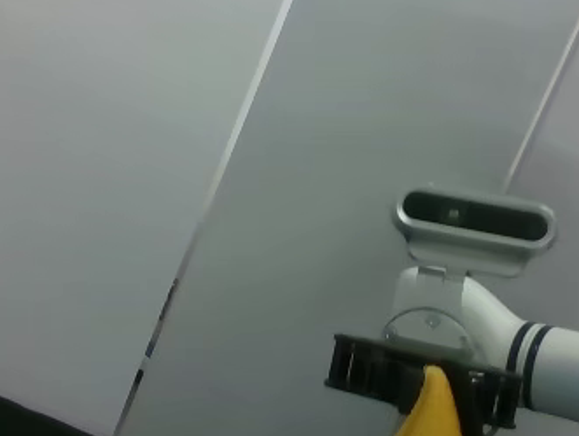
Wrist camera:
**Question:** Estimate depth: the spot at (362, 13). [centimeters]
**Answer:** It's about 102.7cm away.

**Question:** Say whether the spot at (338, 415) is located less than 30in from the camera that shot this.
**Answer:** Nope

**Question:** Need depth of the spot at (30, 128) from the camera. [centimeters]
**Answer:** It's roughly 90.7cm from the lens.

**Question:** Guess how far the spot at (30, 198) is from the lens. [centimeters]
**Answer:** Approximately 92.0cm.

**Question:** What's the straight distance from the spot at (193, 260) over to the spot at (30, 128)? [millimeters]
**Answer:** Just about 205mm.

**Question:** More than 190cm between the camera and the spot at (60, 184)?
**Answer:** Nope

